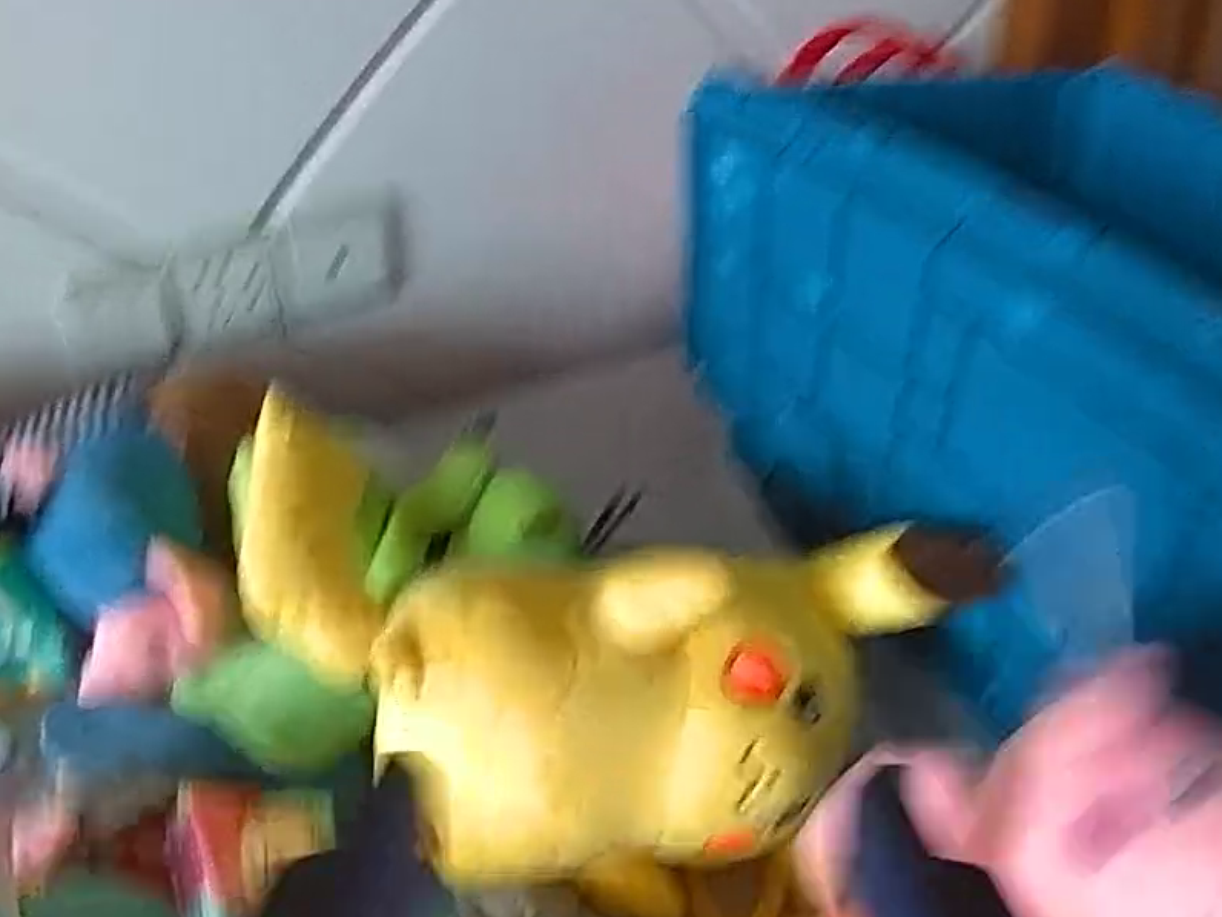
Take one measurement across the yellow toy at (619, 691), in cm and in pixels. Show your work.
True span ≈ 27.4 cm
Edge pixels: (244, 611), (849, 740)
Span in pixels = √((849 - 244)² + (740 - 611)²) = 619 px
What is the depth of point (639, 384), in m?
0.80
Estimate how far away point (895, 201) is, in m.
0.38
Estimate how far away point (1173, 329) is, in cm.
29.1
